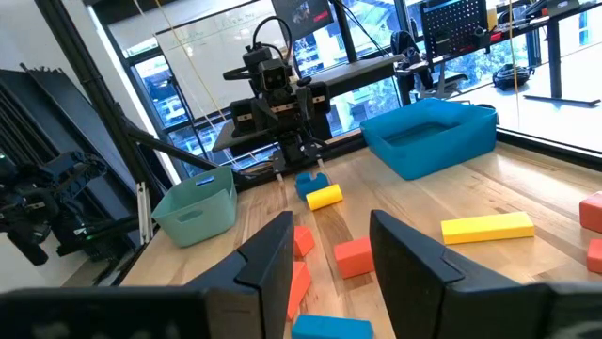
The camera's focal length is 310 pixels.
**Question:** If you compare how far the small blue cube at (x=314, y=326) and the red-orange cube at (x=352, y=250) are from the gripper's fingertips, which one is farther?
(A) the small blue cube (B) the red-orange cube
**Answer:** B

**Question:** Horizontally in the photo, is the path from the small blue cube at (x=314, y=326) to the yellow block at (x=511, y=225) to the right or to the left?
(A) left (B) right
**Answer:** B

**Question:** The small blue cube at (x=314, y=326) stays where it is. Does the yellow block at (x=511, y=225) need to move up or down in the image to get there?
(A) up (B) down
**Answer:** B

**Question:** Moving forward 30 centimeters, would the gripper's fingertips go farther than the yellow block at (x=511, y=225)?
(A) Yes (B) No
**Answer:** A

